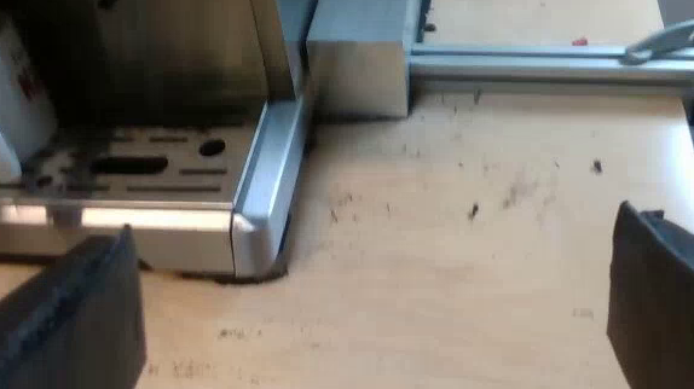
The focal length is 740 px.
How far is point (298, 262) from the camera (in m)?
0.522
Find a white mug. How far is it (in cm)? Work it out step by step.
Pixel: (13, 123)
Edge pixels: (13, 28), (13, 178)
Span in the image = 178 − 28 = 150 px
Physical span ≈ 10.4 cm
Depth = focal length × physical span ÷ span in the image = 740 × 10.4 ÷ 150 = 51.3 cm
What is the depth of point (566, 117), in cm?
61.0
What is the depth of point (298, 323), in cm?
48.5
